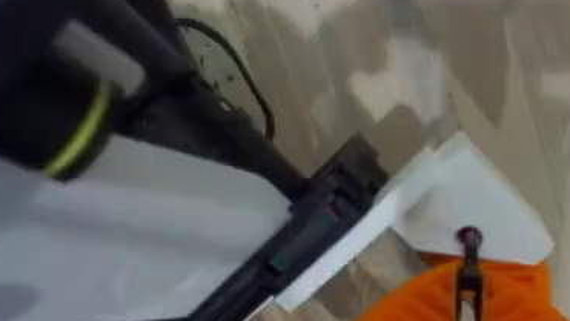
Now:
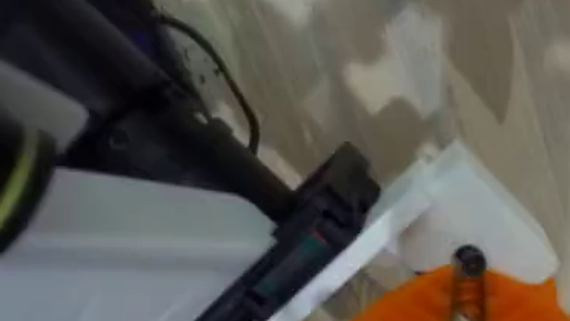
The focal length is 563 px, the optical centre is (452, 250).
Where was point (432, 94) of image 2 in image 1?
[433, 102]
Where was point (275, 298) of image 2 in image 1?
[290, 272]
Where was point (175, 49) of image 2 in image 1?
[192, 56]
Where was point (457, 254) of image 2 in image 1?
[458, 235]
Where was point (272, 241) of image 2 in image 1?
[288, 217]
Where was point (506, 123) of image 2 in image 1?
[503, 129]
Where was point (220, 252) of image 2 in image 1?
[244, 225]
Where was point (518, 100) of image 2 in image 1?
[514, 107]
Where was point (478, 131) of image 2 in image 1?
[477, 136]
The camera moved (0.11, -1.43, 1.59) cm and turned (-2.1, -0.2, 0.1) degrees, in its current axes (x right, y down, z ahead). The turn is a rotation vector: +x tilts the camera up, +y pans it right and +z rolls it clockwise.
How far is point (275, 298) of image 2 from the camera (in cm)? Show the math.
In image 1: (290, 272)
Lens distortion: small
Without the rotation = (290, 272) rotated by (2.1, 0.2, -0.1) degrees = (292, 252)
Parallax in y = 252 - 298 = -46 px
Pixels from centre = 252 - 250 = 2 px
Depth = (focal length · move down - pixels from centre · move ahead) / parallax = (563 · (-1.43) - 2 · 1.59) / (-46) = (-805.09 - 3.18) / (-46) = -808.27 / (-46) = 17.6 cm
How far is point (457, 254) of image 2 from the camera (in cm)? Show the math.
In image 1: (458, 235)
Lens distortion: small
Without the rotation = (458, 235) rotated by (2.1, 0.2, -0.1) degrees = (460, 214)
Parallax in y = 214 - 254 = -40 px
Pixels from centre = 214 - 250 = -36 px
Depth = (focal length · move down - pixels from centre · move ahead) / parallax = (563 · (-1.43) - (-36) · 1.59) / (-40) = (-805.09 - (-57.24)) / (-40) = -747.85 / (-40) = 18.7 cm
